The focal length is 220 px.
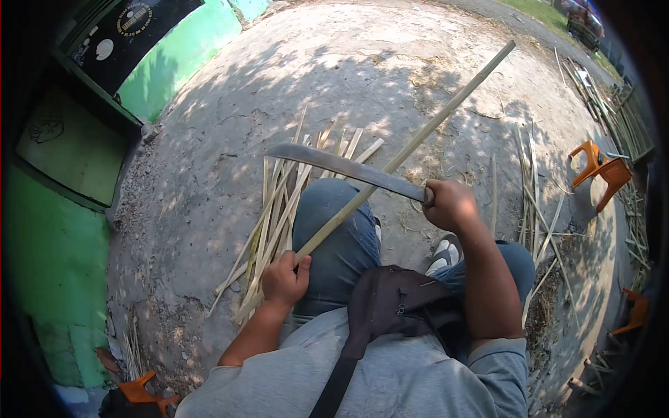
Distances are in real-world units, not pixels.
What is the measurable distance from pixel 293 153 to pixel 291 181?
536mm

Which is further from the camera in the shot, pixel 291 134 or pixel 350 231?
pixel 291 134

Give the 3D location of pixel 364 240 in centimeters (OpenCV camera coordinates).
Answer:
(5.7, 5.6, 42.5)

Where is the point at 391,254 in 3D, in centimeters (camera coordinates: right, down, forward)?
(20.6, 15.6, 77.3)

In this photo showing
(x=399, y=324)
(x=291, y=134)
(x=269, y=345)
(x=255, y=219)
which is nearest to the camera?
(x=399, y=324)

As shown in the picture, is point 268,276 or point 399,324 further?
point 268,276

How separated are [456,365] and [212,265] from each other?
93.9 cm

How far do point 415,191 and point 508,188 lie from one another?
0.741 m

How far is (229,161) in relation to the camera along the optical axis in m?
0.968

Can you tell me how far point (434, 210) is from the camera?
0.353 m

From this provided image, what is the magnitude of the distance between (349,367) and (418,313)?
14.5cm

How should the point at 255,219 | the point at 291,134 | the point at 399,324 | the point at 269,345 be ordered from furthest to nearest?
the point at 291,134, the point at 255,219, the point at 269,345, the point at 399,324

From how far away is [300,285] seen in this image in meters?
0.394

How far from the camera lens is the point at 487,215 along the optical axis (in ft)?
2.377

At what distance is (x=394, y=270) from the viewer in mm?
400

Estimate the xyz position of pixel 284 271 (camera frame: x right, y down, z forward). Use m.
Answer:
(-0.098, 0.111, 0.393)

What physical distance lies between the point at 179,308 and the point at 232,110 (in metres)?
1.160

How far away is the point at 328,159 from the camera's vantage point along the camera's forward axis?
0.345 m

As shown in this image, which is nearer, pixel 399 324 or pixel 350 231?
pixel 399 324

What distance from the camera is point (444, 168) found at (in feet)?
2.682

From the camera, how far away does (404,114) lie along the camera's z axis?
3.018ft

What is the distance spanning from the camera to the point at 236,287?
0.784 m

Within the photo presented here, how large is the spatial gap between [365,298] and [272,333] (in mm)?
194
